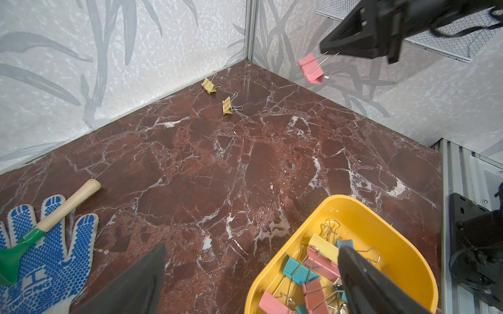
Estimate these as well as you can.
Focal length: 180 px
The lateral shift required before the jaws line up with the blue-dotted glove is 27 centimetres left.
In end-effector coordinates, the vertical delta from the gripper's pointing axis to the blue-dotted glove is 15 centimetres down.
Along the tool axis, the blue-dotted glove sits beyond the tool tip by 8 centimetres.
